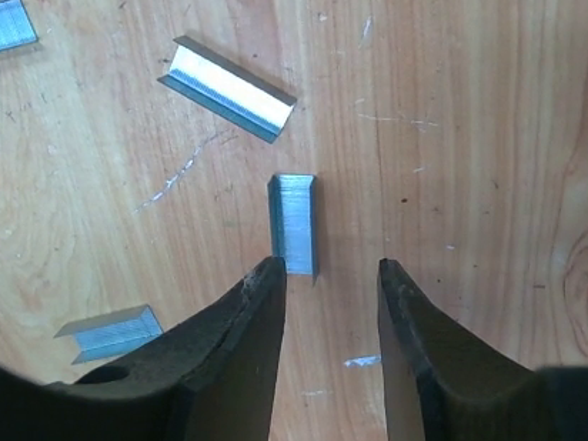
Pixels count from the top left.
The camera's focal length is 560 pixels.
Prompt: Quick one: point (10, 279) or point (307, 39), which is farther out from the camera?
Response: point (10, 279)

Prompt: Which is nearer to the camera, would you say: point (360, 133) or point (16, 156)?
Response: point (360, 133)

Prompt: If you measured from the camera, would point (481, 150) or point (316, 341) be closer?
Response: point (481, 150)

Prompt: dist point (307, 39) to point (360, 133), in inches?
Response: 1.2in

Prompt: distance from camera to point (150, 153), in inches?
Response: 6.8in

